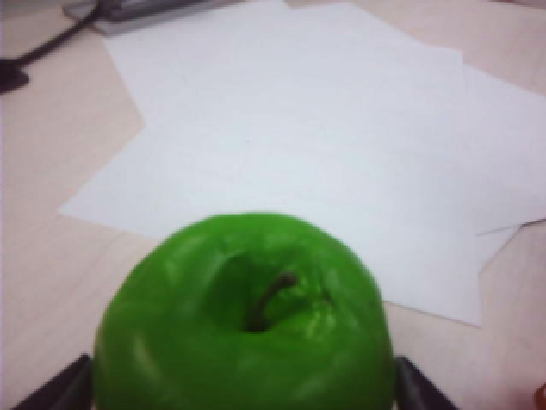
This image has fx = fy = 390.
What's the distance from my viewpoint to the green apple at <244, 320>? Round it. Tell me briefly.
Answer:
The camera is 4 inches from the green apple at <244, 320>.
